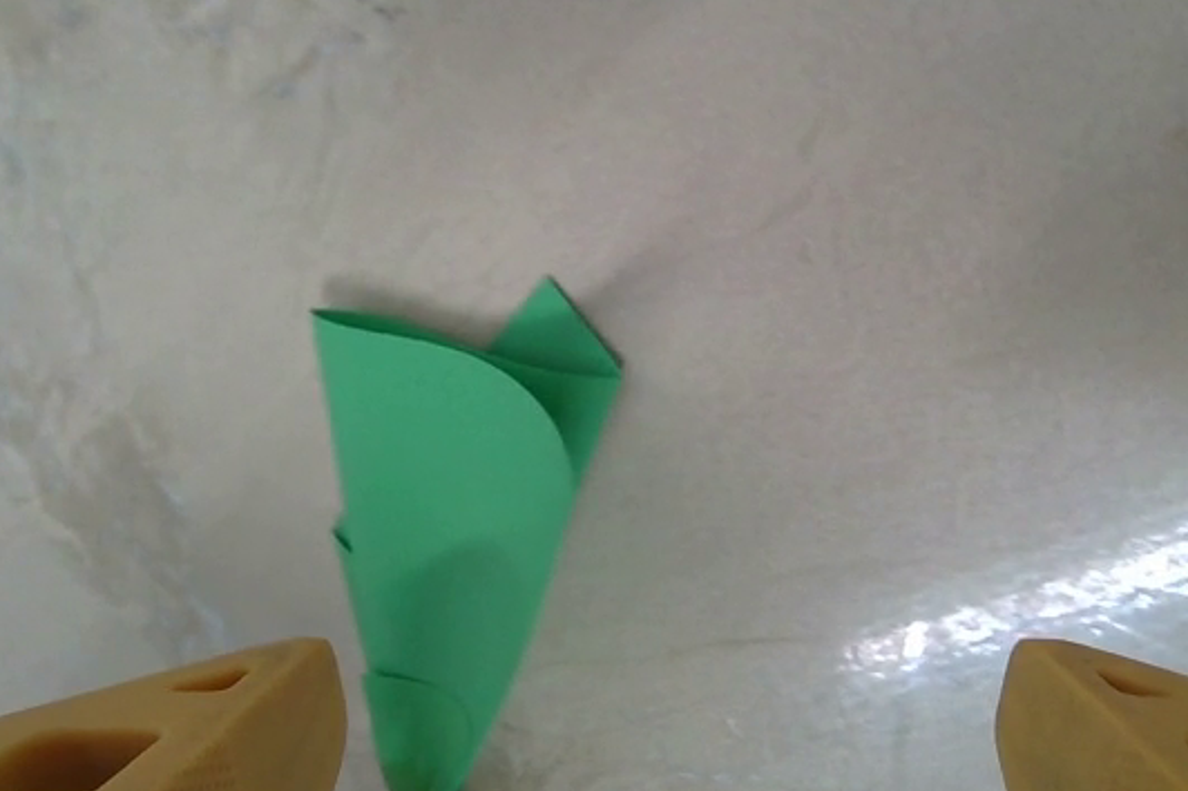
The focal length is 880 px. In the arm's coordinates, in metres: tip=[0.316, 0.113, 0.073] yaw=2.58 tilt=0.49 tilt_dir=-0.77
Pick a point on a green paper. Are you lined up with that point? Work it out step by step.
Green paper: pixel (463, 445)
Going straight down, the gripper lands at: (849, 448)
Gap right in the image ≈ -0.081 m
Gap up in the image ≈ -0.016 m
Image right, in the arm's axes = (cos(yaw), sin(yaw)) = (cos(2.58), sin(2.58)) = (-0.846, 0.533)
Image up, in the arm's axes = (-sin(yaw), cos(yaw)) = (-0.533, -0.846)
Move = gap right × image right + gap up × image up = -0.081 × (-0.846, 0.533) + (-0.016) × (-0.533, -0.846) = (0.077, -0.030) m
Target = tip + move = (0.316, 0.113) + (0.077, -0.030) = (0.393, 0.083) m
Distance to move = √(0.077² + (-0.030)²) = 0.083 m
Lined up (within 0.02 m)? 0.083 ≥ 0.02, so no
